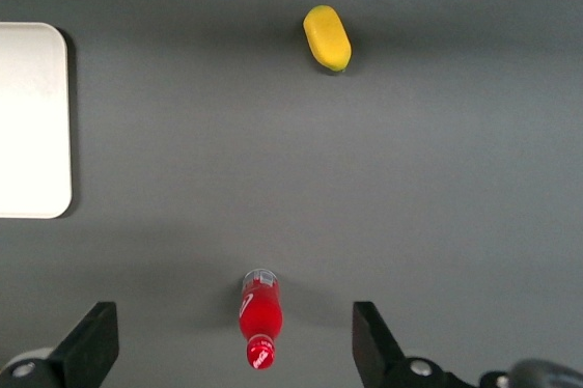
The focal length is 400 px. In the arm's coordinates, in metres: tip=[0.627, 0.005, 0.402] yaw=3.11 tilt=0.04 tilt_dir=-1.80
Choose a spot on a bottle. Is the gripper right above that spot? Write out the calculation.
Bottle: at (261, 316)
Where the gripper would land: (248, 183)
Gap right in the image: about 0.013 m
Gap up in the image: about -0.134 m
Image right, in the arm's axes = (cos(yaw), sin(yaw)) = (cos(3.11), sin(3.11)) = (-1.000, 0.032)
Image up, in the arm's axes = (-sin(yaw), cos(yaw)) = (-0.032, -1.000)
Move = gap right * image right + gap up * image up = 0.013 * (-1.000, 0.032) + (-0.134) * (-0.032, -1.000) = (-0.009, 0.134) m
New position = tip + move = (0.627, 0.005) + (-0.009, 0.134) = (0.618, 0.139) m
Length of the move = sqrt((-0.009)^2 + 0.134^2) = 0.134 m
Lined up (within 0.02 m)? 0.134 >= 0.02, so no
